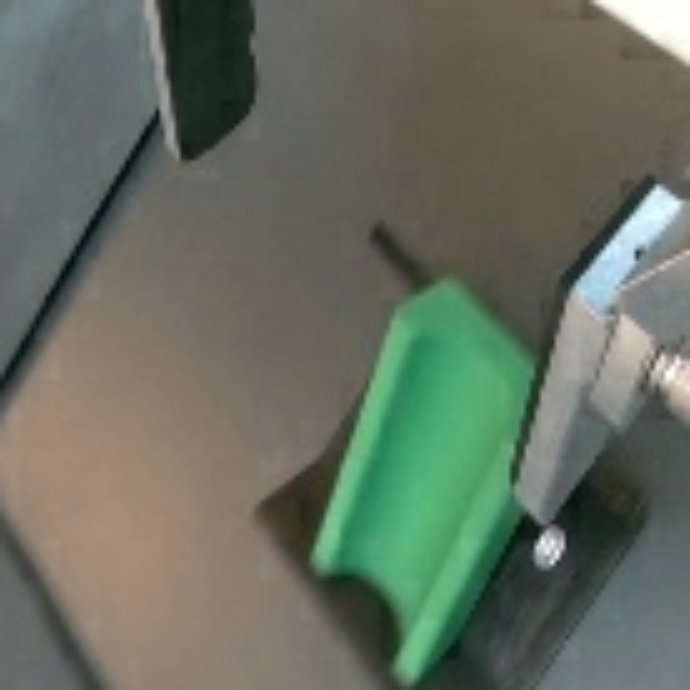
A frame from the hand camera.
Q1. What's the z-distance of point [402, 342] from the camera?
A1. 262 millimetres

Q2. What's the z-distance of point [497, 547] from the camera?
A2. 277 millimetres

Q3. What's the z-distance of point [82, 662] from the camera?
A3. 395 millimetres

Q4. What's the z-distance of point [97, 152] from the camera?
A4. 420 millimetres

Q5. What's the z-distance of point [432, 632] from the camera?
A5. 283 millimetres

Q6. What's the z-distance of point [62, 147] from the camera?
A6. 416 millimetres

